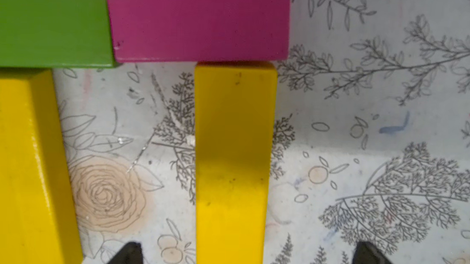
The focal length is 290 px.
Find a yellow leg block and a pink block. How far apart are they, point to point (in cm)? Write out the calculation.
Yellow leg block: at (1, 100), depth ≈ 10.3 cm
Pink block: at (182, 13), depth ≈ 9.6 cm
Offset in the image plane ≈ 7.2 cm
Depth offset = 10.3 - 9.6 = 0.7 cm
Total distance = √(offset in the image plane² + depth offset²) = √(7.2² + 0.7²) = 7.2 cm
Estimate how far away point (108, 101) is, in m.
0.119
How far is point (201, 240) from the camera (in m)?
0.122
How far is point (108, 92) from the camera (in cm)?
11.8
